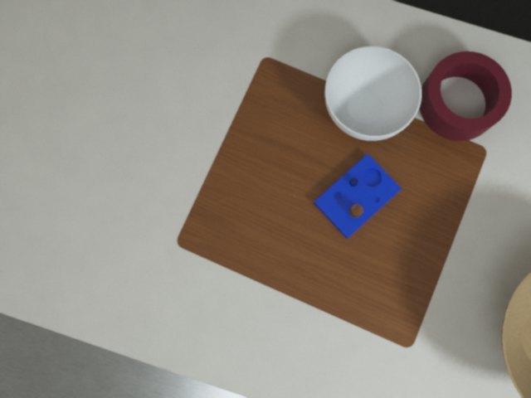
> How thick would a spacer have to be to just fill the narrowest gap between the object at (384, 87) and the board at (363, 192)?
2 cm
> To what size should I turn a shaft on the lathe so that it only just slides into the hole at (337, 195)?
1 cm
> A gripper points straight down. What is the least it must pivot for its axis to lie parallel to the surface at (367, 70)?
44°
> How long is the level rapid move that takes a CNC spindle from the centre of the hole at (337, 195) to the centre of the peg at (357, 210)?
3 cm
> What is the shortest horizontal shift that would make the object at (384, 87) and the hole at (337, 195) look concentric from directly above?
13 cm
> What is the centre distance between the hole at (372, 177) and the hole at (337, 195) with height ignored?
5 cm
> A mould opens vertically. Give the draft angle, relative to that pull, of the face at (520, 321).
39°
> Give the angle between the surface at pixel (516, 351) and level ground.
53°
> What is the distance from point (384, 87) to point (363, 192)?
15 cm
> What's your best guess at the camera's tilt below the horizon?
80°
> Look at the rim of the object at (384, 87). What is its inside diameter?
12 cm
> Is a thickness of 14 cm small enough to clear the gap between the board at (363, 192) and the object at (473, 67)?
no
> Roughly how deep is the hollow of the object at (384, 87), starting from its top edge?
6 cm
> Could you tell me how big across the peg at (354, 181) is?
1 cm
